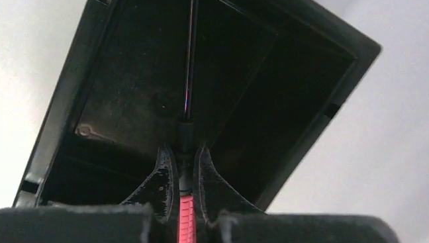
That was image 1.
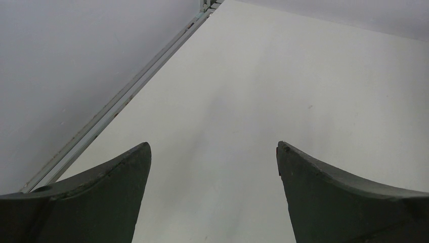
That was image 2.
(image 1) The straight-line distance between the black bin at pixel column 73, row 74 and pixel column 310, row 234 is 105 millimeters.
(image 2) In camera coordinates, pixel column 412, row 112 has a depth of 304 millimeters.
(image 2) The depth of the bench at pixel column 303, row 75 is 350 millimeters.
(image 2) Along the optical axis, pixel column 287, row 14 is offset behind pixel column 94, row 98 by 127 millimeters.
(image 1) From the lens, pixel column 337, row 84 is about 136 millimeters away.
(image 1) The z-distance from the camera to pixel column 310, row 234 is 33 millimeters.
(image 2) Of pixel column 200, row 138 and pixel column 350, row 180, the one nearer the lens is pixel column 350, row 180.
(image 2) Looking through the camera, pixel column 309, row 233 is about 100 millimeters away.
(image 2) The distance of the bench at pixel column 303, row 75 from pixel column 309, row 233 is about 297 millimeters.
